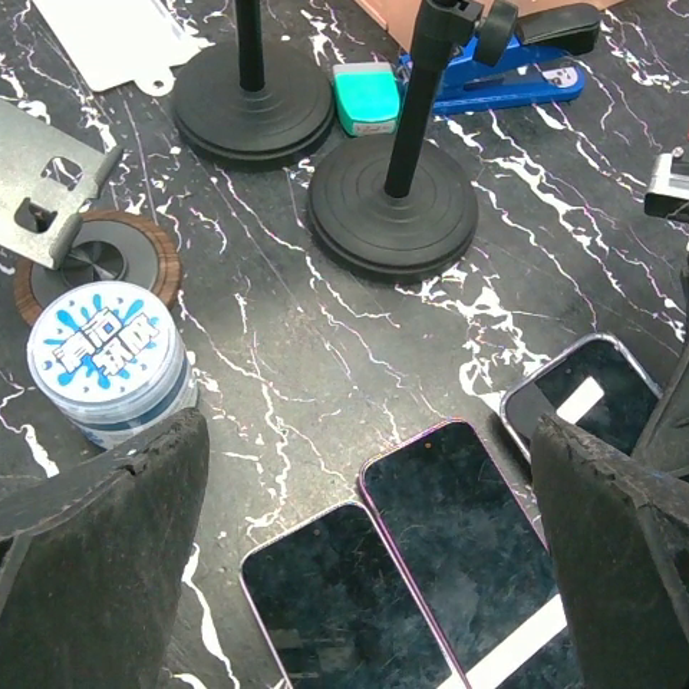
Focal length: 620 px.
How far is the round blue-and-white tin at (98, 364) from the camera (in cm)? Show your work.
True size ~ 6.1 cm
Opposite edges: (44, 393), (174, 325)
Size in pixels = sqrt((174 - 44)**2 + (393 - 325)**2) = 147 px
Depth = focal length * true size / size in pixels = 620 * 6.1 / 147 = 25.7 cm
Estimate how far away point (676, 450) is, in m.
0.300
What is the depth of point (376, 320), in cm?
37.6
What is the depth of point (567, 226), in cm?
42.4
